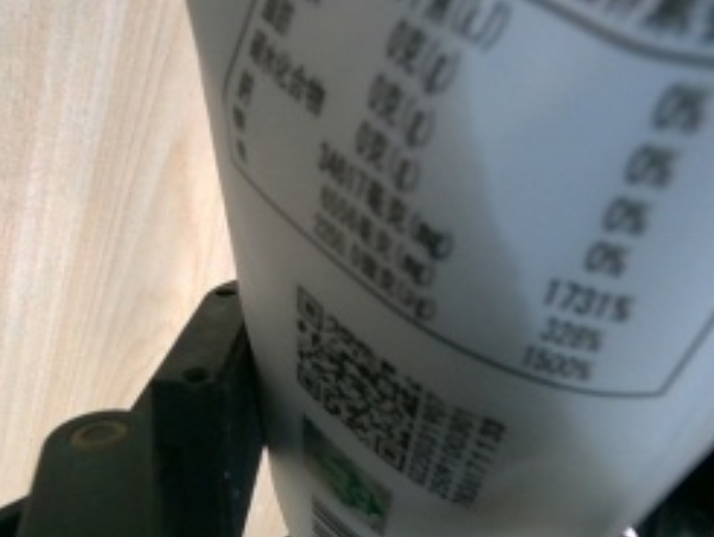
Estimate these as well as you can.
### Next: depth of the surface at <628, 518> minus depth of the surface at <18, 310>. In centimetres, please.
-12.1 centimetres

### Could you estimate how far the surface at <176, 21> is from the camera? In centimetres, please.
19.5 centimetres

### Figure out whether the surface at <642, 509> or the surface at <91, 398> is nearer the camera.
The surface at <642, 509>

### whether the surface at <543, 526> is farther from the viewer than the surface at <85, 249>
No

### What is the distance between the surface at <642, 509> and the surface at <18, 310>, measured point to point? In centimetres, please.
18.1 centimetres

